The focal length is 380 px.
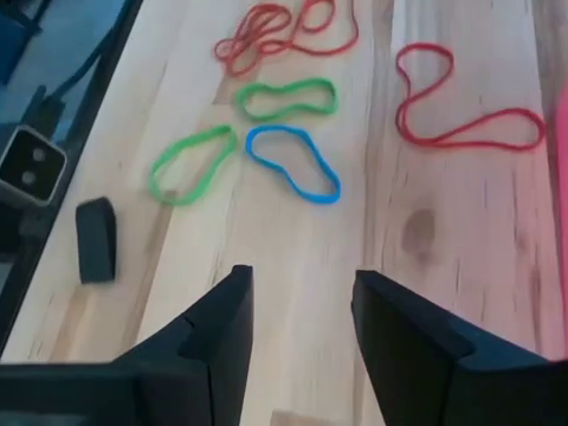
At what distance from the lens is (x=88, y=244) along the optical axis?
238 mm

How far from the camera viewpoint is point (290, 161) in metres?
0.252

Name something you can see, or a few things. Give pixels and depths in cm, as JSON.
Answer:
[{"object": "small black block", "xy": [97, 240], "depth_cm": 23.9}]

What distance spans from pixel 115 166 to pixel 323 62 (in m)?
0.172

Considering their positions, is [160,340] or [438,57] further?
[438,57]

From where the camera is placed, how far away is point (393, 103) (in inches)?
10.04

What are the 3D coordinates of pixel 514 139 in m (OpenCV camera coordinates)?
(0.134, -0.043, 0.228)

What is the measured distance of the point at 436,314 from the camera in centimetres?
7.6

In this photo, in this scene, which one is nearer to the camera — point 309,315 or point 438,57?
point 309,315

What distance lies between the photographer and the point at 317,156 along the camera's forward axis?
24.5 cm

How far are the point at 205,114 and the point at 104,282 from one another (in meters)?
0.138

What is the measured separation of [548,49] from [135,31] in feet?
1.059

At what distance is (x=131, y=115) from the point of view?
0.986 feet

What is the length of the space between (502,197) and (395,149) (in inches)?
2.54

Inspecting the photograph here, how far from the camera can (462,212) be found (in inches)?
8.50

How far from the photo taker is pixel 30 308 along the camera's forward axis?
9.74 inches

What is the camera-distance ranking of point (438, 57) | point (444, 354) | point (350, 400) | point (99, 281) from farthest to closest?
point (438, 57), point (99, 281), point (350, 400), point (444, 354)

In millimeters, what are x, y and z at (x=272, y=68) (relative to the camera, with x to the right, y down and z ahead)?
(-9, -109, 290)
